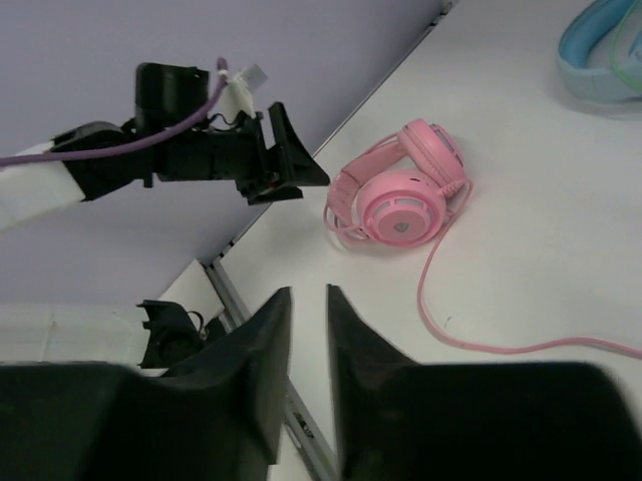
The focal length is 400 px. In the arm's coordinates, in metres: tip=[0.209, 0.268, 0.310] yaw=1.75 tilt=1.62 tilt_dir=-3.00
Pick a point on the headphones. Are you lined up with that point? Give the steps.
Headphones: at (402, 210)
Where the gripper would land if lowered vertically: (510, 465)
Gap right in the image ≈ -0.018 m
Gap up in the image ≈ 0.241 m
Image right, in the arm's axes = (cos(yaw), sin(yaw)) = (cos(1.75), sin(1.75)) = (-0.178, 0.984)
Image up, in the arm's axes = (-sin(yaw), cos(yaw)) = (-0.984, -0.178)
Move = gap right × image right + gap up × image up = -0.018 × (-0.178, 0.984) + 0.241 × (-0.984, -0.178) = (-0.234, -0.061) m
Goal = tip + move = (0.209, 0.268) + (-0.234, -0.061) = (-0.025, 0.207) m
Distance to move = √((-0.234)² + (-0.061)²) = 0.242 m
Lined up (within 0.02 m)? 0.242 ≥ 0.02, so no
